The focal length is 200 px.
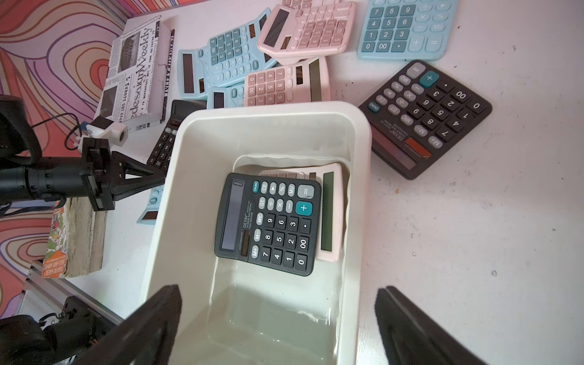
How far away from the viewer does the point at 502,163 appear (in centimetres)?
24.7

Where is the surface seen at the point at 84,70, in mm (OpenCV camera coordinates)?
(-582, -307, 602)

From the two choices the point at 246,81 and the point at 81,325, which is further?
the point at 81,325

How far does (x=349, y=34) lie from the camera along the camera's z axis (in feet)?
1.021

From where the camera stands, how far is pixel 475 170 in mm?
256

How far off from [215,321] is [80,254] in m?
0.349

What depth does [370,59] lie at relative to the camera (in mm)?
329

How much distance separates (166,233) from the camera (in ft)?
0.769

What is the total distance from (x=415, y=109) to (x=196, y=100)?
0.403 meters

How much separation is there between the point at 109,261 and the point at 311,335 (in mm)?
458

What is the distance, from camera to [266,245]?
0.285 meters

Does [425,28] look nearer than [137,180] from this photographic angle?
Yes

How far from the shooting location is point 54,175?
0.284 metres

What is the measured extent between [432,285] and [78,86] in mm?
929

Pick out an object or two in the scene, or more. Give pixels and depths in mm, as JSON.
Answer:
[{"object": "cream storage box", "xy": [272, 111], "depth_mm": 207}]

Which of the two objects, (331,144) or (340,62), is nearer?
(331,144)

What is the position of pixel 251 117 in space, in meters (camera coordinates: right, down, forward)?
(-0.033, -0.064, 0.217)

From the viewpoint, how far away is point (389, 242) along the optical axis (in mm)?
273
